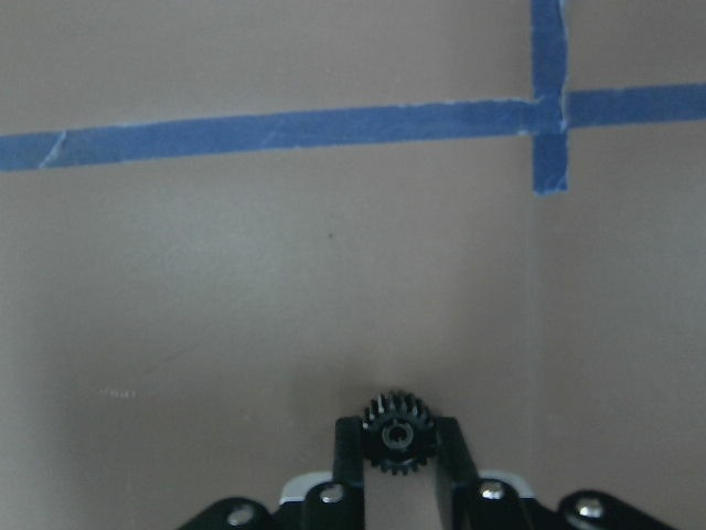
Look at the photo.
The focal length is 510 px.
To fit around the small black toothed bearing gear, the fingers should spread twenty-one millimetres.
